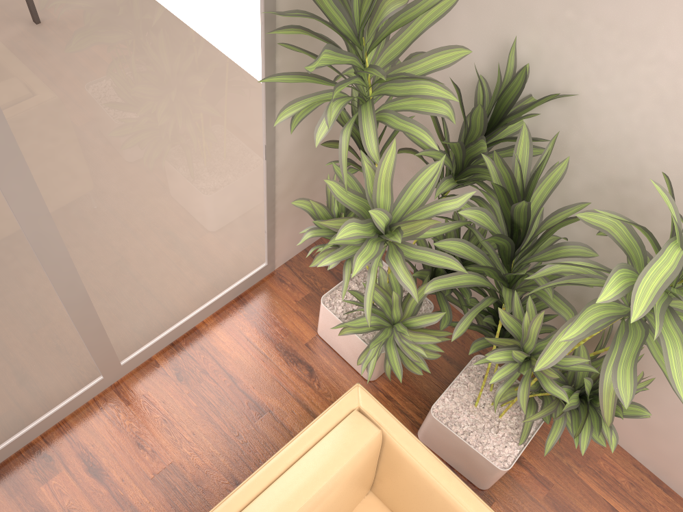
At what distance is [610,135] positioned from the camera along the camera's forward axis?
218cm

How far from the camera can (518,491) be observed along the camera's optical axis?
2785mm

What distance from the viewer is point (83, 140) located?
1924 millimetres

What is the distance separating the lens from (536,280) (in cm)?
202

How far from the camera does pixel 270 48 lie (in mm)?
2284

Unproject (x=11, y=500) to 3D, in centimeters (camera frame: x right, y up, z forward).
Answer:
(-145, -107, 255)

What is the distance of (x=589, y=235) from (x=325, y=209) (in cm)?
107

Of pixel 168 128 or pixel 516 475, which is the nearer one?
pixel 168 128

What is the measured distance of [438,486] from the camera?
78.2 inches

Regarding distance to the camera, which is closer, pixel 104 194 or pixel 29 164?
pixel 29 164

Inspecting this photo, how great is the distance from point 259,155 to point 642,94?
1466 mm

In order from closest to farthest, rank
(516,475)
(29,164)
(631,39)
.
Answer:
1. (29,164)
2. (631,39)
3. (516,475)

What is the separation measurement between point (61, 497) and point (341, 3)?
7.55ft

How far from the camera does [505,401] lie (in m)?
2.56

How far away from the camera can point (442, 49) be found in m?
1.85

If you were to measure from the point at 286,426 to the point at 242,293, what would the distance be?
0.81 meters

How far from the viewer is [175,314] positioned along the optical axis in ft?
9.64

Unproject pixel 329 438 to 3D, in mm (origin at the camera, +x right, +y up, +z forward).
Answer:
(-42, -623, 2019)

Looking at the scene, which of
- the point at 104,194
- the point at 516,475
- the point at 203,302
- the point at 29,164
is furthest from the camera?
the point at 203,302

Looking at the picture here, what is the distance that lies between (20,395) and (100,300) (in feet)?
1.73

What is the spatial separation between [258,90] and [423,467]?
1526mm

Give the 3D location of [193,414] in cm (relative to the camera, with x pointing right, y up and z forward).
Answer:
(-72, -77, 286)

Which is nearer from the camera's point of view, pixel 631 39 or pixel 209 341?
pixel 631 39
